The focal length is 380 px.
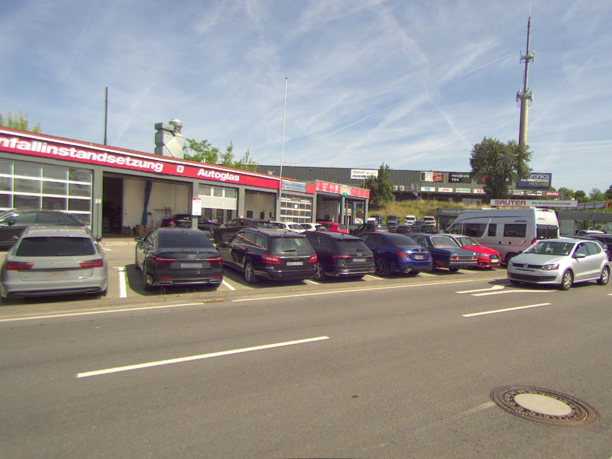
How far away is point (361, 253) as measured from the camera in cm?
1151

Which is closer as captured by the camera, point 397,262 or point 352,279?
point 352,279

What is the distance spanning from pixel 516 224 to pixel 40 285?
56.6 ft

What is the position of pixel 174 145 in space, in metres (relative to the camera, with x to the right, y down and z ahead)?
(-12.55, -7.65, 36.61)

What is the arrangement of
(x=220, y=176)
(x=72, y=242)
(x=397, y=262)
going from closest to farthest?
(x=72, y=242)
(x=397, y=262)
(x=220, y=176)

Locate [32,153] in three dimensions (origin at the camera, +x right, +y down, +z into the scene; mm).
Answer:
(-12058, -3210, 17210)

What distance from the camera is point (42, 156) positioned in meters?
17.5

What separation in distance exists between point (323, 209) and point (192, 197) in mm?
22303

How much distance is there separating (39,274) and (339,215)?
100 feet

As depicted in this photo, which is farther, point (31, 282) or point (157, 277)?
point (157, 277)

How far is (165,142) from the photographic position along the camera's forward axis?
36.0m

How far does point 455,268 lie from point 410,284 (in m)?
5.40

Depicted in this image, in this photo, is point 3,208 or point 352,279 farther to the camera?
point 3,208

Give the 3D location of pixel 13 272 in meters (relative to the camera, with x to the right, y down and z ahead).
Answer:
(-5.44, 0.78, 7.26)

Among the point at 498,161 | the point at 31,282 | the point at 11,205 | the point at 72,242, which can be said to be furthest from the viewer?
the point at 498,161

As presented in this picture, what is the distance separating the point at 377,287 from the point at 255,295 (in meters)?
3.39

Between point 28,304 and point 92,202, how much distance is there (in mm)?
13599

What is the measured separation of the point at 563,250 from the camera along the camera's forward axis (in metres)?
11.3

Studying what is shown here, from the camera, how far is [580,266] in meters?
11.2

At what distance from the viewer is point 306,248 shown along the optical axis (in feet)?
35.0

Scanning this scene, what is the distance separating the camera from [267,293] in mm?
8820

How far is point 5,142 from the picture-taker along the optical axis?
647 inches

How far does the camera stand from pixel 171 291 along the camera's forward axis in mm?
8623
